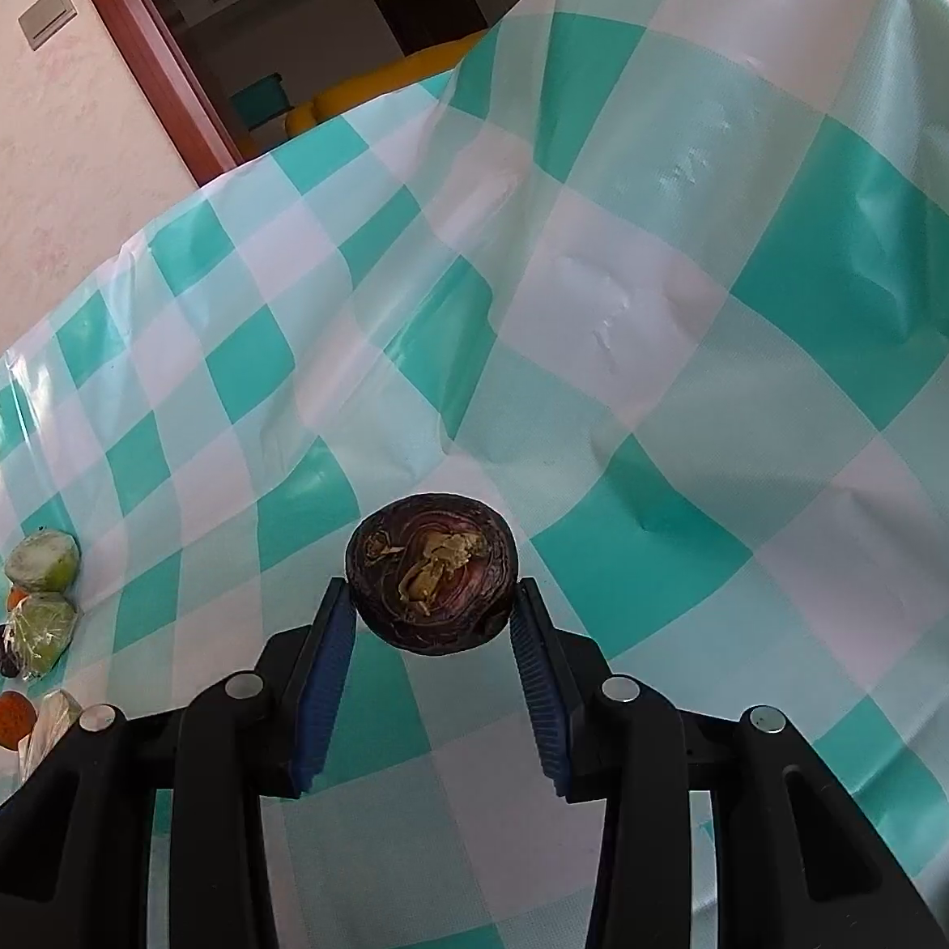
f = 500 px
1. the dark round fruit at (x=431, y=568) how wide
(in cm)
4.0 cm
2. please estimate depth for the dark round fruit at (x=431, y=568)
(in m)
0.107 m
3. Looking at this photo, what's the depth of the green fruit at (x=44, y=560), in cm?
27.8 cm
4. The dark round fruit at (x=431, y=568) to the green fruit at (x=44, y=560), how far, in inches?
13.1 in
